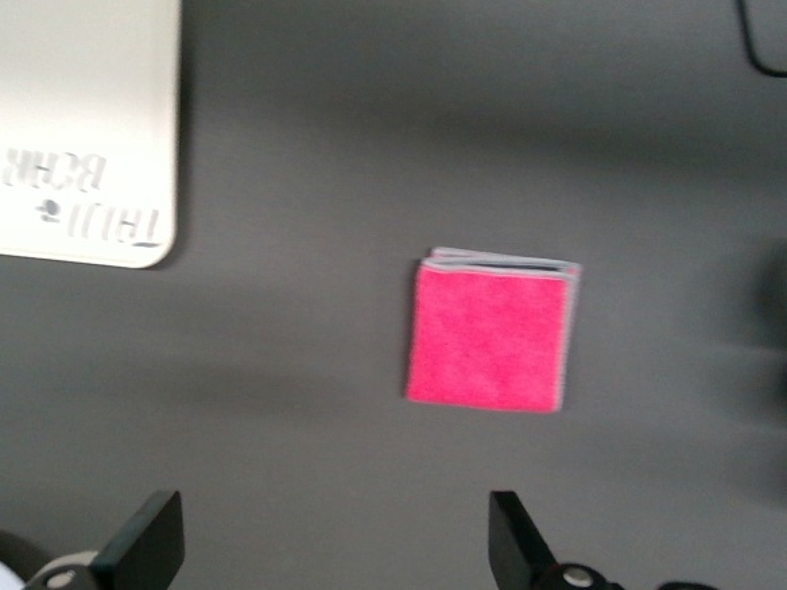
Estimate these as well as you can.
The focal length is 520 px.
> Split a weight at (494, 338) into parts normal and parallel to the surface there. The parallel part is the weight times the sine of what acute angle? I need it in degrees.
Approx. 0°
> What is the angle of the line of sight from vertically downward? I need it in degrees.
Approx. 9°
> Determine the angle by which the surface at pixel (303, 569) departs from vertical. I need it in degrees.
Approx. 90°
